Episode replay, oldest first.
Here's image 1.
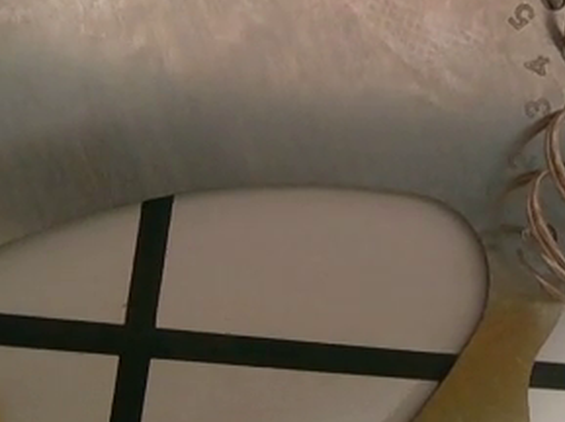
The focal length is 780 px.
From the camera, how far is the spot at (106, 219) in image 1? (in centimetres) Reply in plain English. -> 10 centimetres, roughly.
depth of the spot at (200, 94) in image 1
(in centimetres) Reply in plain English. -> 10 centimetres or so.
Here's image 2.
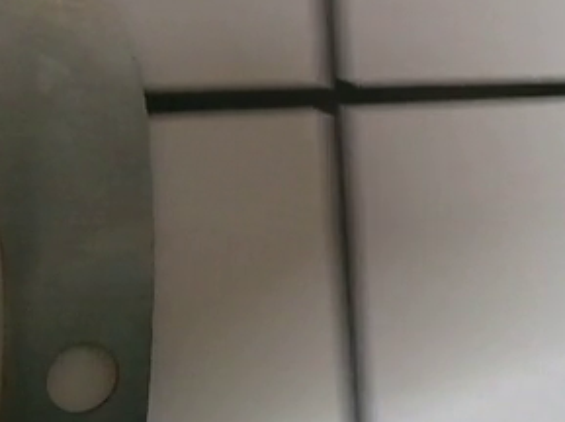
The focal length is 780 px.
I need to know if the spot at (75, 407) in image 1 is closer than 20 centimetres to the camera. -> Yep.
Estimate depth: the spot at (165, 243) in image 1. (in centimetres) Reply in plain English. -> It's about 10 centimetres away.
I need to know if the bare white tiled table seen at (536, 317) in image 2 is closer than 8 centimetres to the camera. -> Nope.
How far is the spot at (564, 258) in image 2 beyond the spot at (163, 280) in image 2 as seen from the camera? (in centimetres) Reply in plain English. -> My estimate is 3 centimetres.
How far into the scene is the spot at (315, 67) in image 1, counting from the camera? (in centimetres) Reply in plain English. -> Around 11 centimetres.
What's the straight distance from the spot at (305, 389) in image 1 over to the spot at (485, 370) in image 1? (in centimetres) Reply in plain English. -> Close to 3 centimetres.
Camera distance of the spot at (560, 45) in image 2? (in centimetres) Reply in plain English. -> I'd estimate 14 centimetres.
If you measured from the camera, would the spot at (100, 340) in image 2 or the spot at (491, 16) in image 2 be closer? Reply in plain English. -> Pretty sure it's the spot at (100, 340) in image 2.
